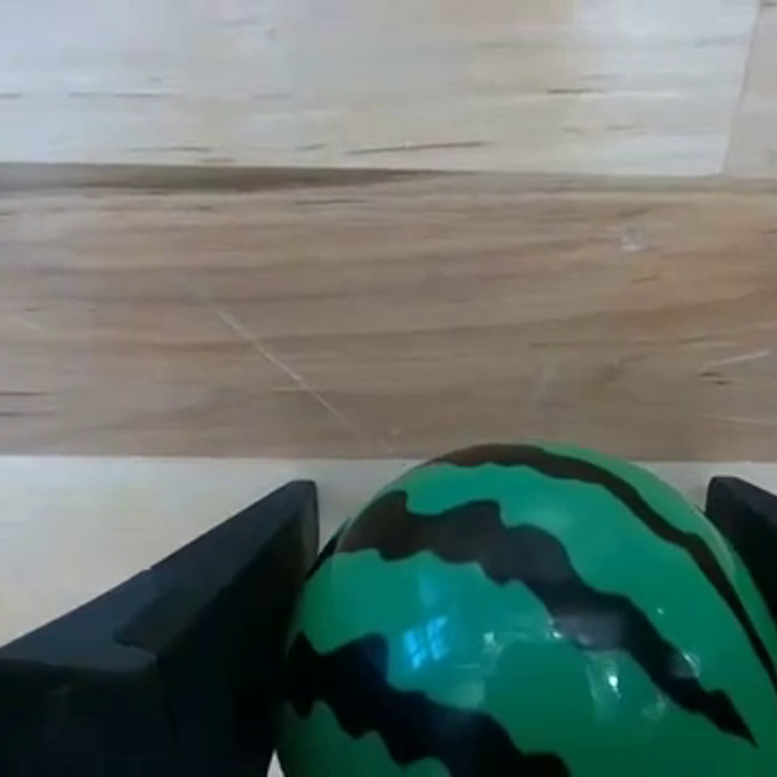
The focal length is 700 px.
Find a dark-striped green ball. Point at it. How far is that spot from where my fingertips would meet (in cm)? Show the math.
Where the fingertips would meet: at (521, 512), depth: about 10.9 cm
Dark-striped green ball: at (534, 637), depth: about 6.5 cm
Ahead = object depth - fingertip depth = 6.5 - 10.9 = -4.4 cm
Right of the fingertips: about -0.3 cm
Down from the fingertips: about 0.4 cm
Total distance = sqrt(ahead^2 + right^2 + down^2) = sqrt((-4.4)^2 + (-0.3)^2 + 0.4^2) = 4.4 cm
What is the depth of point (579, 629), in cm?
6.5
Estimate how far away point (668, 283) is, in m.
0.094
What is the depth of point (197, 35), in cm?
7.7
